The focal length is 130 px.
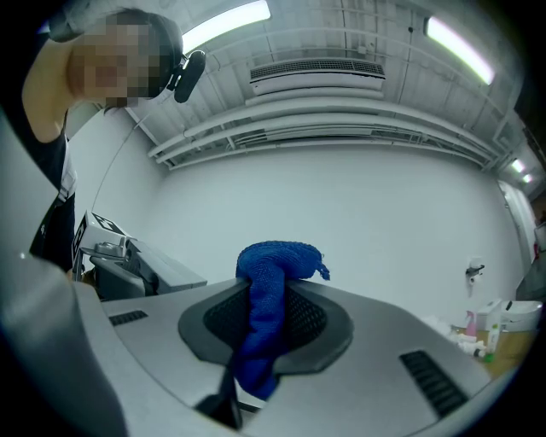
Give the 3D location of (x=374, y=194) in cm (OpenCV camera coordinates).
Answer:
(91.8, -19.0, 94.4)

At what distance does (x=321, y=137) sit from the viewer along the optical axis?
4.327 feet

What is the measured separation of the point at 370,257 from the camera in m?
0.74

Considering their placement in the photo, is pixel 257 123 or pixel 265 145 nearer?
pixel 257 123

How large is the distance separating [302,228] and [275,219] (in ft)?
0.77

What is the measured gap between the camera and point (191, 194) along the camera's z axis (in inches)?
58.55

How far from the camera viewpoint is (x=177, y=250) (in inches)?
45.86

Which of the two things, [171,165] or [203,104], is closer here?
[203,104]

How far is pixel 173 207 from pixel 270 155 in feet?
4.64

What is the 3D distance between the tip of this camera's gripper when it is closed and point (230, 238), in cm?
104.1

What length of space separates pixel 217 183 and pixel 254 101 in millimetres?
986

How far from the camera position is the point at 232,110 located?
1269 millimetres

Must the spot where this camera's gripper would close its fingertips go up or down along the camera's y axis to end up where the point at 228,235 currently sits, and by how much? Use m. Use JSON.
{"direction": "down", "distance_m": 0.119}

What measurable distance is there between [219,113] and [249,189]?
117.3cm

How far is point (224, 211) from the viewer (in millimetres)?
1233

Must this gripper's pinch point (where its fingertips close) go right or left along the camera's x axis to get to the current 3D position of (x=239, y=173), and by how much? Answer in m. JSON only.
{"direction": "left", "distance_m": 0.354}

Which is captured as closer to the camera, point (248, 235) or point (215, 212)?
point (248, 235)

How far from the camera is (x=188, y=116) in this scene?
1.36m

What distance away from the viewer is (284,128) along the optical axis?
4.214 feet

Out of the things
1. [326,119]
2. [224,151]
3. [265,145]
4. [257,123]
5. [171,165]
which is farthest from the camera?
[171,165]

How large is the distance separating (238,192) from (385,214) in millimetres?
1364

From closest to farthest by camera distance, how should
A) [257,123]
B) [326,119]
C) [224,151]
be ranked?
[326,119]
[257,123]
[224,151]

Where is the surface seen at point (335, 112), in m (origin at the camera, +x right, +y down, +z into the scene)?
(0.660, -1.050, 1.014)

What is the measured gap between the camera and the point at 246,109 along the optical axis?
106.1 cm

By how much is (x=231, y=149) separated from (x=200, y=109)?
741mm

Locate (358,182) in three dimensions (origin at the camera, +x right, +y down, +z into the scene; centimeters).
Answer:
(81.3, -31.0, 103.3)

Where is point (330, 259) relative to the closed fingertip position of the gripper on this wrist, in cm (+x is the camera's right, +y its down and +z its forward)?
(41.9, 25.0, 70.5)
